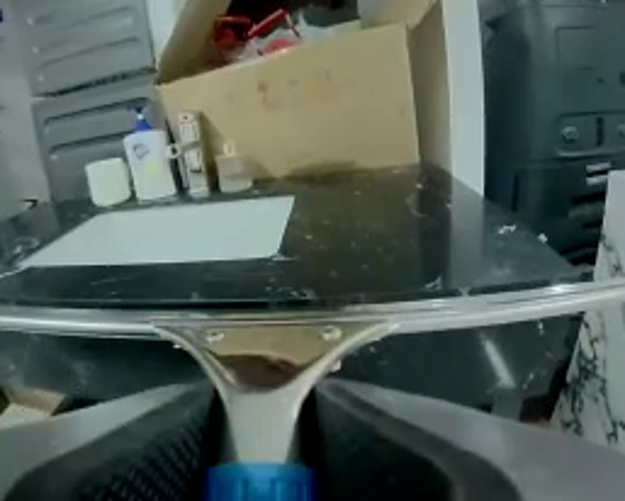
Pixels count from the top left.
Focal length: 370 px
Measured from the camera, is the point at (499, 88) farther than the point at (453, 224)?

yes

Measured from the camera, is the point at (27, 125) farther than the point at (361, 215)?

yes

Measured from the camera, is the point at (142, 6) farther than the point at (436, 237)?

yes

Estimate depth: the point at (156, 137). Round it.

Close to 0.70 metres.

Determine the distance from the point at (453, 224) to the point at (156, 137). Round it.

Just about 0.60 metres.

